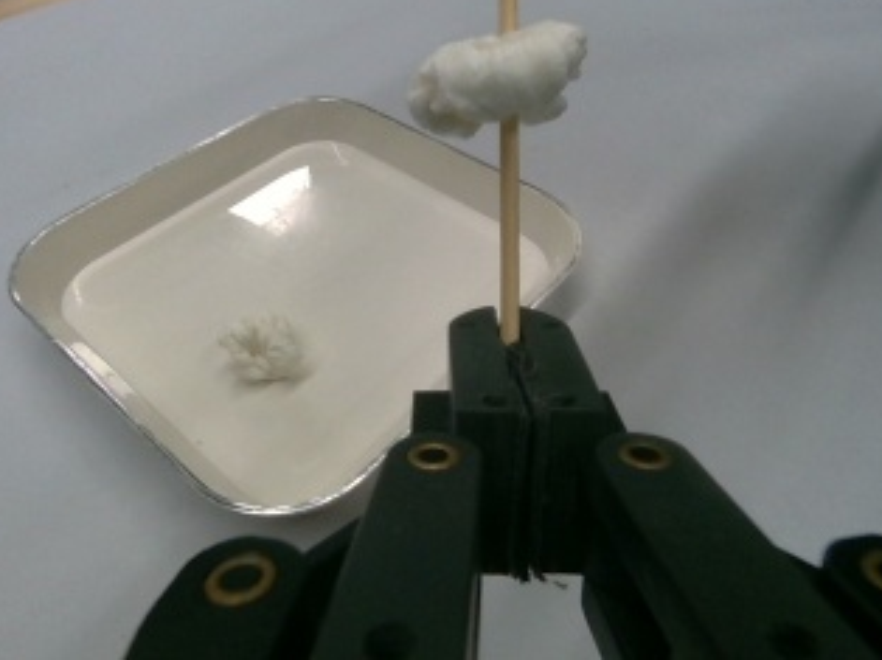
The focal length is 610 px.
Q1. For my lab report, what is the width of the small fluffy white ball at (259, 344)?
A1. I'd put it at 0.8in.

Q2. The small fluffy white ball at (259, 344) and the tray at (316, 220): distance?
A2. It's about 2.8in.

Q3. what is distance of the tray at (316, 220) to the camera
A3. It's 9.4in away.

